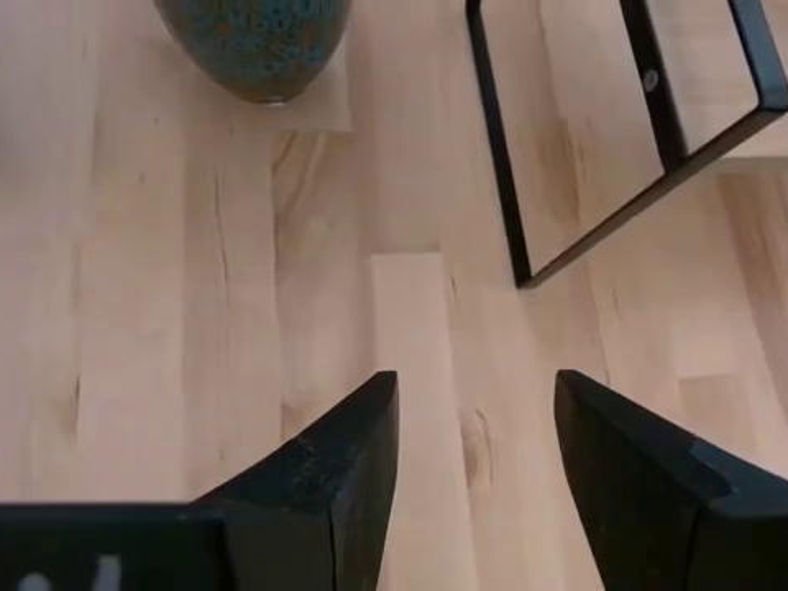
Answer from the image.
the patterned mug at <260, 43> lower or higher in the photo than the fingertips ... higher
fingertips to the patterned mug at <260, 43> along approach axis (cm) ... 16.6
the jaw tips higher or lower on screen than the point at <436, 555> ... higher
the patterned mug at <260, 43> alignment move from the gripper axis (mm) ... 88 to the left, 79 up
